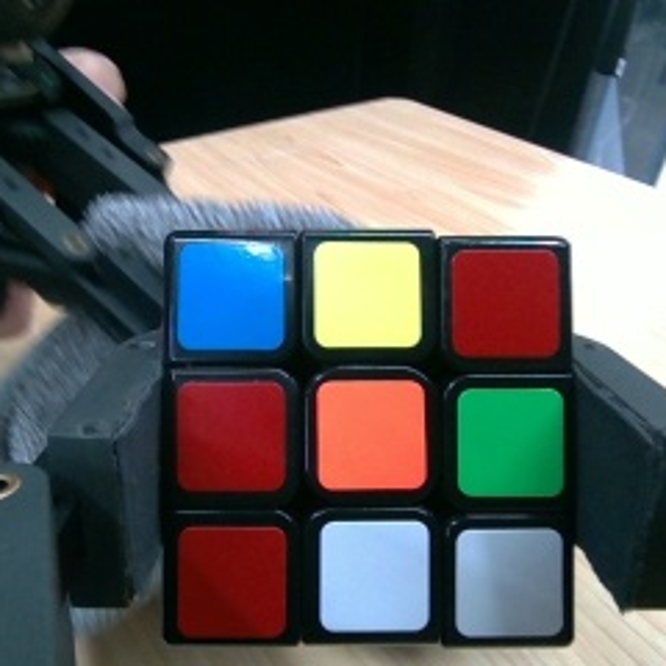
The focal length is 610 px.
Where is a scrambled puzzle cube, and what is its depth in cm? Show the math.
Position in the image: (367, 439)
Endpoints: (165, 438), (573, 438)
Apparent size = 573 - 165 = 408 px
True size ≈ 5.7 cm
Distance = focal length · true size / apparent size = 610 · 5.7 / 408 = 8.5 cm
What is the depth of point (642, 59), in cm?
170.7
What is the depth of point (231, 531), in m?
0.084
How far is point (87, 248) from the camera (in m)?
0.149
